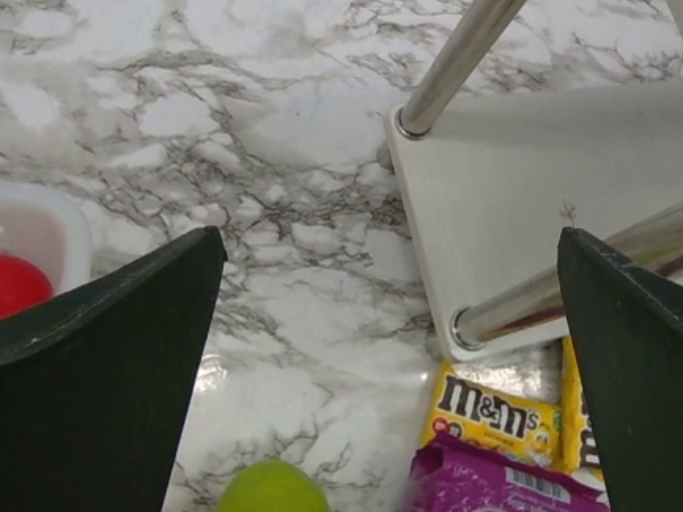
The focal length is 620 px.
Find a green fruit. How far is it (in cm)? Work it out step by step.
Pixel: (271, 498)
Edges: (221, 498), (324, 498)
Apparent size = 324 - 221 = 103 px
True size: about 6.1 cm
Distance = focal length * true size / apparent size = 620 * 6.1 / 103 = 36.7 cm
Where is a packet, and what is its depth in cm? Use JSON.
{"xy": [466, 490], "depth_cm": 38.1}
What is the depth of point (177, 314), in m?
0.123
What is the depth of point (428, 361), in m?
0.476
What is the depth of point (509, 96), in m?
0.520
